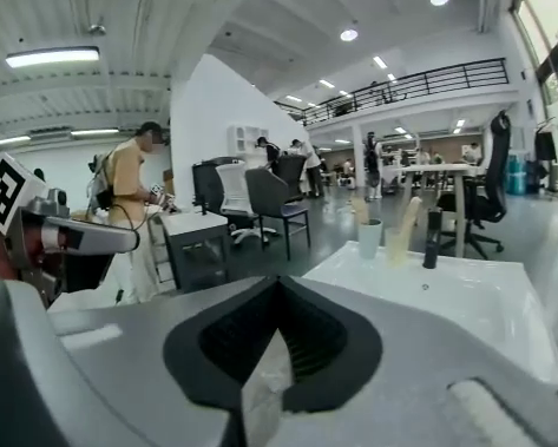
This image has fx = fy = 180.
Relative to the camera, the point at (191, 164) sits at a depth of 237 centimeters.
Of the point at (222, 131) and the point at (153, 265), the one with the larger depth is the point at (222, 131).
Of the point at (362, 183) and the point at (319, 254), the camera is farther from the point at (362, 183).
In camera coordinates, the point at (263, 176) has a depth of 132 centimeters.
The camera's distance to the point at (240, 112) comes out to 331 centimeters.
